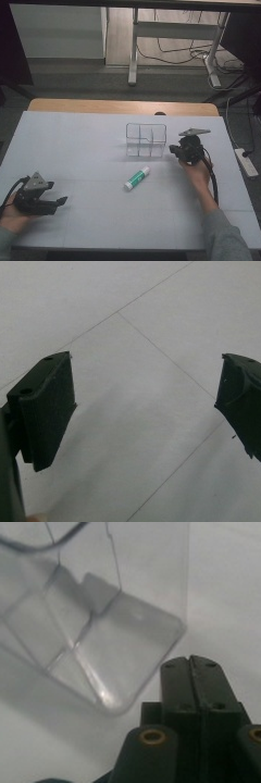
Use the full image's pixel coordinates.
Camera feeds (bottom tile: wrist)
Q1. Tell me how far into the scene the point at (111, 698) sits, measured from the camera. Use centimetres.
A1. 14.2cm

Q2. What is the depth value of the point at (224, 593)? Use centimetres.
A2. 16.5cm

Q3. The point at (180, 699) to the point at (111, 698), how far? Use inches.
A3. 2.5in

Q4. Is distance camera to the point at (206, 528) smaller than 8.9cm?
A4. no

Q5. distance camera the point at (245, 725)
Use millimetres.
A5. 72mm

